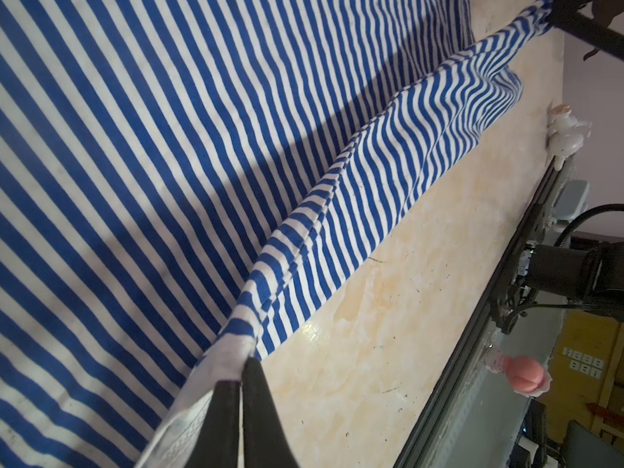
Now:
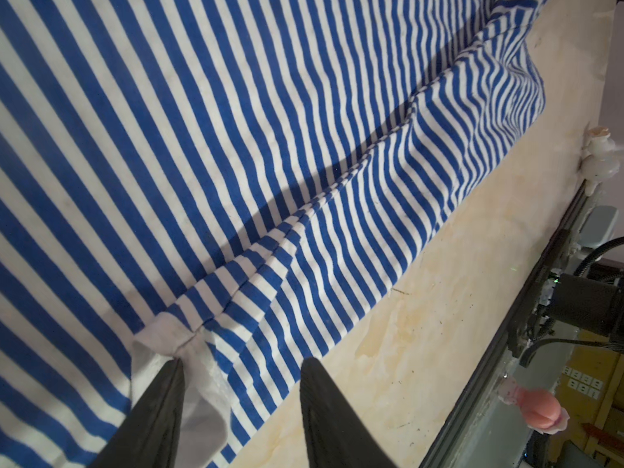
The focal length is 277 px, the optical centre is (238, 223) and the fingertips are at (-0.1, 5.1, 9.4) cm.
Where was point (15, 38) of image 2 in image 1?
[12, 34]
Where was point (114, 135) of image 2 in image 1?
[98, 115]
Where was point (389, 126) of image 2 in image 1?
[348, 110]
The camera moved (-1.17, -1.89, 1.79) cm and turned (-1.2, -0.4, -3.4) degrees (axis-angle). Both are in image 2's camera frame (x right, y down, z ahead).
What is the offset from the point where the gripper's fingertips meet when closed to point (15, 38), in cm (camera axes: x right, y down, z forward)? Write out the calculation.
Same point in image 1: (12, 34)
Lens distortion: small, but non-square pixels can throw off triangulation
Depth ≈ 7.5 cm
Right of the camera ≈ -6.1 cm
Down from the camera ≈ -4.7 cm
From the fingertips = (right, down, depth) - fingertips = (-6.1, -4.7, 7.5) - (-0.1, 5.1, 9.4) = (-6.0, -9.8, -1.9) cm
If I closed now, would that point be between the fingertips? no
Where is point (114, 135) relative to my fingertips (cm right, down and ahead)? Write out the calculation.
Same point in image 1: (98, 115)
Lens distortion: small, but non-square pixels can throw off triangulation
Depth ≈ 9.2 cm
Right of the camera ≈ -4.1 cm
Down from the camera ≈ -2.7 cm
From the fingertips = (right, down, depth) - fingertips = (-4.1, -2.7, 9.2) - (-0.1, 5.1, 9.4) = (-4.0, -7.8, -0.2) cm
If I closed now, would that point be between the fingertips? no
